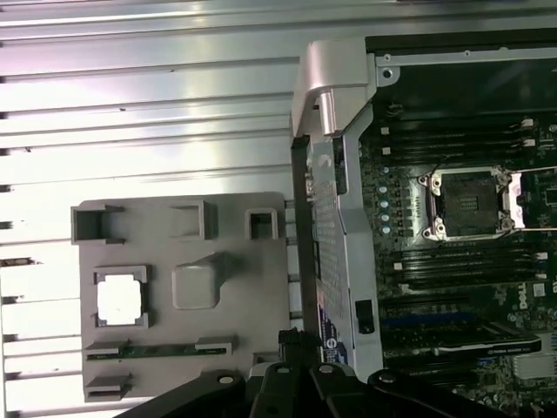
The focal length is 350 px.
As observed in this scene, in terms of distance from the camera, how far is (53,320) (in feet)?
1.191

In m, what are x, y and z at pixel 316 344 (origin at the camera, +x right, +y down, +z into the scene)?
(0.016, 0.057, 0.149)

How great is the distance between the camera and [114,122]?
1.223 ft

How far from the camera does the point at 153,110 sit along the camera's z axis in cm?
37.4

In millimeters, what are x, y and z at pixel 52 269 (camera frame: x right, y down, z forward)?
(-242, 60, 365)

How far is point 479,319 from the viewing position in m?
0.338

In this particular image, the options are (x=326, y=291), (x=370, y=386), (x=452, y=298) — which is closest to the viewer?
(x=370, y=386)

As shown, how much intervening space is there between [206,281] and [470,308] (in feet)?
0.931

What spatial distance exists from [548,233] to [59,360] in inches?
21.10

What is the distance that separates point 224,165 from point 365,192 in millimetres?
153

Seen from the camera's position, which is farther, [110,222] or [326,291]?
[110,222]

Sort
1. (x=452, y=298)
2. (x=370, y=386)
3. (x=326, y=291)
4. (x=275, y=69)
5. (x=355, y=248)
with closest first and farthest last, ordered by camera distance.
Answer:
(x=370, y=386), (x=355, y=248), (x=326, y=291), (x=452, y=298), (x=275, y=69)

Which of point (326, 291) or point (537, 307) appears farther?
point (537, 307)

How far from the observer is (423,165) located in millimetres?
358

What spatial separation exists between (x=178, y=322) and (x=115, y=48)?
0.306 m

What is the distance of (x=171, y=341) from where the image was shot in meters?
0.359

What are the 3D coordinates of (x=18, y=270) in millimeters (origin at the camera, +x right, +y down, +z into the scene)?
(-278, 61, 364)

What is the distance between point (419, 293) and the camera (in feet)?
1.154

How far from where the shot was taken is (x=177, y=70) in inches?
14.81

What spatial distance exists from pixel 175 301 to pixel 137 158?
20.6 centimetres

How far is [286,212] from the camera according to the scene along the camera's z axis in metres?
0.373

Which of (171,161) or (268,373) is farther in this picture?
(171,161)

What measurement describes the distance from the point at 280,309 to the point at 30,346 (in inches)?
10.63
